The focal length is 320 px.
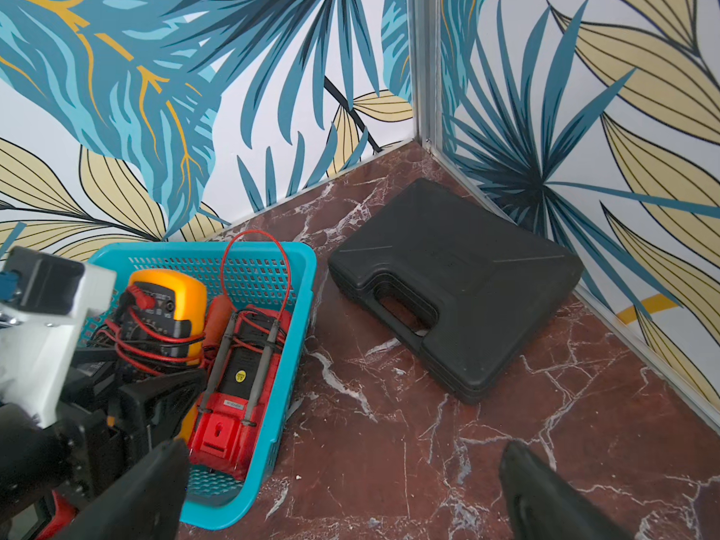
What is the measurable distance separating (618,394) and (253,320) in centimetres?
39.4

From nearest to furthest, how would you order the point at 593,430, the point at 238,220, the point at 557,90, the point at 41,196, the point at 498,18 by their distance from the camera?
the point at 593,430 < the point at 557,90 < the point at 498,18 < the point at 41,196 < the point at 238,220

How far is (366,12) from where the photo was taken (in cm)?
49.2

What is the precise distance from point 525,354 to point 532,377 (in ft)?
0.078

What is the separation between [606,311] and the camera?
1.451 ft

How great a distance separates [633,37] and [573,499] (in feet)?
1.170

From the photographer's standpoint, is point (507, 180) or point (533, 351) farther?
point (507, 180)

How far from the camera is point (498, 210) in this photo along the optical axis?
566 mm

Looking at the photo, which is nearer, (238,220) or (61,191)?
(61,191)

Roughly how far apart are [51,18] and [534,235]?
60.6 centimetres

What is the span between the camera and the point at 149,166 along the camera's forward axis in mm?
494

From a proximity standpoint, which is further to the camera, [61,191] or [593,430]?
[61,191]

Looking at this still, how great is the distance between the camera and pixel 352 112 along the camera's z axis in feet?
1.917

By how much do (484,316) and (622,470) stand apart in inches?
6.64

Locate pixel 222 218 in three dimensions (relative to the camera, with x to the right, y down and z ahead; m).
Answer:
(-0.266, -0.093, 0.605)

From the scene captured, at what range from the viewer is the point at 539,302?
1.113 ft

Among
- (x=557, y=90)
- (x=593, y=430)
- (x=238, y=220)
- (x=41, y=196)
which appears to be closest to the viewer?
(x=593, y=430)

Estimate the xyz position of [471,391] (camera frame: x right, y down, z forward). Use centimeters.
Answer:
(10.3, 10.6, 31.1)

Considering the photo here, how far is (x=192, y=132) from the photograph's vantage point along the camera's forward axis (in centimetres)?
49.1

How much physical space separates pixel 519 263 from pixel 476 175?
0.909ft

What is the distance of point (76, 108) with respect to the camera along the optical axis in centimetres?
41.0

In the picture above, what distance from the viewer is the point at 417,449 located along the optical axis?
340 millimetres

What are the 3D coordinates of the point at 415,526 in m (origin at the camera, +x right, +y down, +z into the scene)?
(0.051, 0.224, 0.306)
